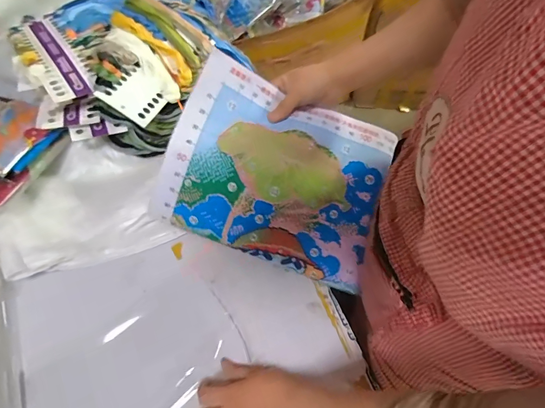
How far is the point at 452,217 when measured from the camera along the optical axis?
207 mm

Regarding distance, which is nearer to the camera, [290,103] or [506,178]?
[506,178]

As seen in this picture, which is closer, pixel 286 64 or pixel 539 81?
pixel 539 81

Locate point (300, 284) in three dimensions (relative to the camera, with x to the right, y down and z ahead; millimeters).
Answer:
(43, 125, 551)

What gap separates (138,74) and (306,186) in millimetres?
329

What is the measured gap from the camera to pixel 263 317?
52.5 cm

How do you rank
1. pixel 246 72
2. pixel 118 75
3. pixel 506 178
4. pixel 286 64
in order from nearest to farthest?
pixel 506 178
pixel 246 72
pixel 118 75
pixel 286 64

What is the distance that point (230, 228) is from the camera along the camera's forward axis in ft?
1.631

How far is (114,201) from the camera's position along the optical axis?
59.2cm

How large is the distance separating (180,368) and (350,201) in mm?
343

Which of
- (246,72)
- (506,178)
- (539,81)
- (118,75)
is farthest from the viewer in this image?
(118,75)

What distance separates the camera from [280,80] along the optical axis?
1.695ft

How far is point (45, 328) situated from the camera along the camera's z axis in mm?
514

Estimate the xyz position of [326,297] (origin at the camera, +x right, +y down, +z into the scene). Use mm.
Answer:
(82, 141, 539)

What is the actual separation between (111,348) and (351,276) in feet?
1.194

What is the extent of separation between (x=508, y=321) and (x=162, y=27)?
64.7cm

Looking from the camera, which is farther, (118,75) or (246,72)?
(118,75)

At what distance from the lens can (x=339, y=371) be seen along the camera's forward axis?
489 millimetres

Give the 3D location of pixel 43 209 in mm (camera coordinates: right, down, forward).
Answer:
(-376, 8, 584)

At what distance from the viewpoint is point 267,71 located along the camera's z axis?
1241mm

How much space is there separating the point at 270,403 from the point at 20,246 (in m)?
0.430

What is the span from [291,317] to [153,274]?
0.226 meters

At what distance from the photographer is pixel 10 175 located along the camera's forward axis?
0.527m
